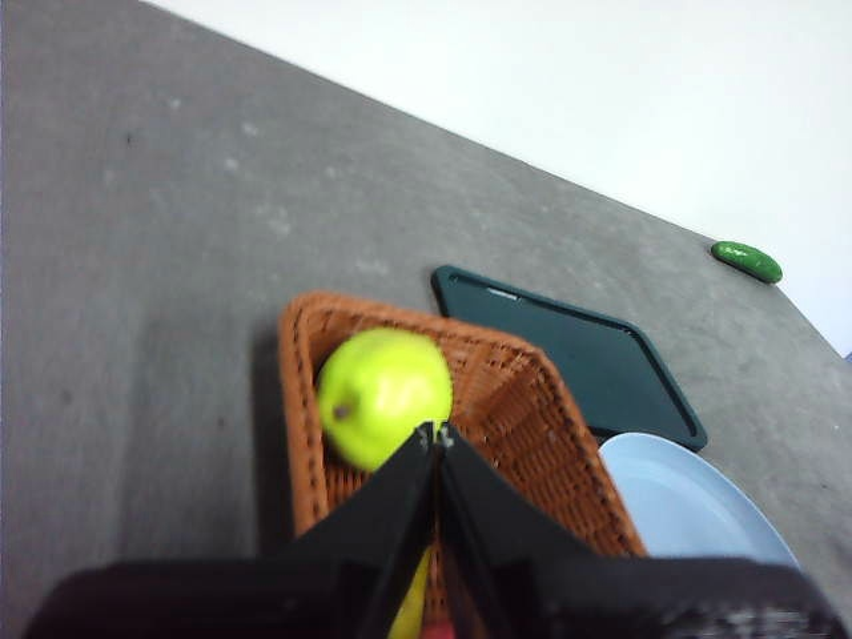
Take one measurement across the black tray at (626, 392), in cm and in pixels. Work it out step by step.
Actual size ~ 24.9 cm
Edge pixels: (487, 278), (700, 448)
Size in pixels = sqrt((700 - 487)**2 + (448 - 278)**2) = 273 px
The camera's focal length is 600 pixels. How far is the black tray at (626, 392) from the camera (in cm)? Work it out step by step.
Depth = focal length * actual size / size in pixels = 600 * 24.9 / 273 = 54.7 cm
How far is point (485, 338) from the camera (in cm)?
39.8
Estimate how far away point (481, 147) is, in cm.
85.1
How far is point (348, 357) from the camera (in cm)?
30.4
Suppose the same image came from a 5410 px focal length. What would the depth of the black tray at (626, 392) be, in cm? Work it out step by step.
Depth = focal length * actual size / size in pixels = 5410 * 24.9 / 273 = 493.4 cm
